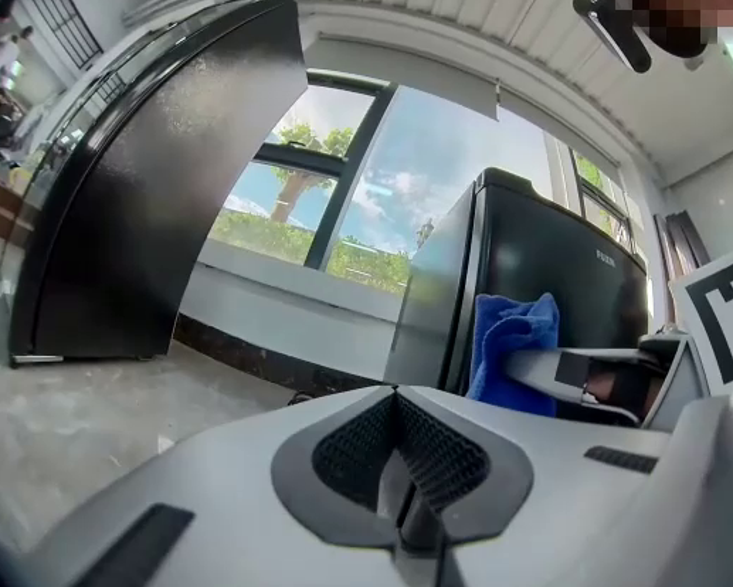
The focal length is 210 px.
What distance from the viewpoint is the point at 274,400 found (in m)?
0.55

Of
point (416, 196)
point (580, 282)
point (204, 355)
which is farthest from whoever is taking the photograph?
point (416, 196)

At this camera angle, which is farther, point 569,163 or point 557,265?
point 569,163

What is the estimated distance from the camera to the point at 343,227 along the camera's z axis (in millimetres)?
1069

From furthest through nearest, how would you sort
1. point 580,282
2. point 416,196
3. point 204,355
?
point 416,196, point 204,355, point 580,282

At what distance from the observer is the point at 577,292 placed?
19.3 centimetres

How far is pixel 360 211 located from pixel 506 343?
3.507 feet

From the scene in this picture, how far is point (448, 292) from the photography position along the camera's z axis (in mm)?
262

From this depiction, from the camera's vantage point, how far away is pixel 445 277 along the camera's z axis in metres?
0.29

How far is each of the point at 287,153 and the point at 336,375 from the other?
123.7 centimetres

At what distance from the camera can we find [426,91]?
3.745 ft

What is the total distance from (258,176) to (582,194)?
7.971 ft

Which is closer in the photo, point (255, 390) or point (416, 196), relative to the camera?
point (255, 390)

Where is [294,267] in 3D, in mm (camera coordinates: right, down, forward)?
(-244, -86, 707)

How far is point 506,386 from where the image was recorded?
0.14 metres

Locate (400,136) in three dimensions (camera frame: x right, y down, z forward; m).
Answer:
(0.195, -1.003, 1.160)

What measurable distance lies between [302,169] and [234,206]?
1.471ft

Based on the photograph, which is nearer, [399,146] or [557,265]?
[557,265]

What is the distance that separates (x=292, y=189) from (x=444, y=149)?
3.249 feet

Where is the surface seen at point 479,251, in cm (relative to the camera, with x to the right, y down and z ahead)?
(12.3, -4.5, 21.0)

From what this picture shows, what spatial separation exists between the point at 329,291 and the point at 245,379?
0.39m

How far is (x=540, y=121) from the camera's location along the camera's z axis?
1198 millimetres

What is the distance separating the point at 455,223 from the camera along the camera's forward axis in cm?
30.2
